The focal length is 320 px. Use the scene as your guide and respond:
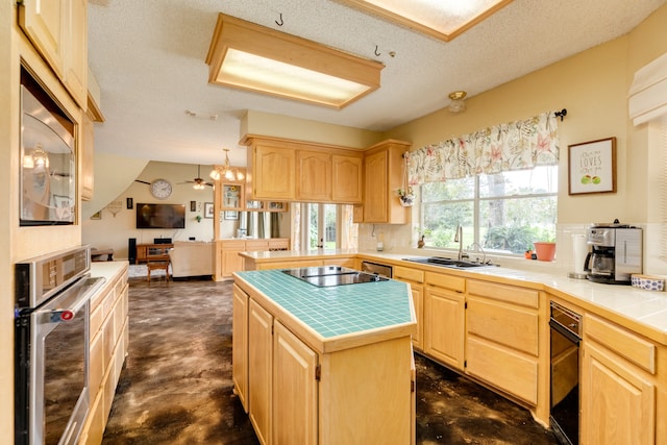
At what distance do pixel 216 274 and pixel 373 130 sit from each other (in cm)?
430

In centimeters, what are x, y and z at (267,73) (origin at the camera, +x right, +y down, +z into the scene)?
(-50, -113, 240)

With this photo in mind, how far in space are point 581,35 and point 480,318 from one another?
2049mm

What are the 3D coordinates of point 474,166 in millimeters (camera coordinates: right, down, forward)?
(1343, -535, 3012)

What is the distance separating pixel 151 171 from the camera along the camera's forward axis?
8.77m

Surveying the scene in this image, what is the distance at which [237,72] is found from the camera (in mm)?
2371

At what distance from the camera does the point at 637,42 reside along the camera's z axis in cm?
201

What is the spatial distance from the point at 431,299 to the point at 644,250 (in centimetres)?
143

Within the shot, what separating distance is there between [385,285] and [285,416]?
0.86 meters

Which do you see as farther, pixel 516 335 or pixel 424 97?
pixel 424 97

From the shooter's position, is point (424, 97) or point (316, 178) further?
point (316, 178)

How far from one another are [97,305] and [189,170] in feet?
27.3

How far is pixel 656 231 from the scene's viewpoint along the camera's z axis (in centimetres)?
191

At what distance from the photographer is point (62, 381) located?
103 centimetres

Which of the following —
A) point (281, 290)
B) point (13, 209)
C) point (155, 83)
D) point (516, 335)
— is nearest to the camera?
point (13, 209)

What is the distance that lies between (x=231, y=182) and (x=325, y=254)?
3908mm

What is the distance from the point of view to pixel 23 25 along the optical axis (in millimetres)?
756

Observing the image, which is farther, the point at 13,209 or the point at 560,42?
the point at 560,42

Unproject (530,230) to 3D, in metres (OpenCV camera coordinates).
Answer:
(1.73, 0.07, 2.77)

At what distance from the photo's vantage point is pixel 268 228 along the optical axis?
845 centimetres

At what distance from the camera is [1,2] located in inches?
27.8

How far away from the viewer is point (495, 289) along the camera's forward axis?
89.4 inches

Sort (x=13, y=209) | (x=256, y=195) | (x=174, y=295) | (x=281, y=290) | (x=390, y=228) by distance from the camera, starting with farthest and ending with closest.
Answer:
1. (x=174, y=295)
2. (x=390, y=228)
3. (x=256, y=195)
4. (x=281, y=290)
5. (x=13, y=209)
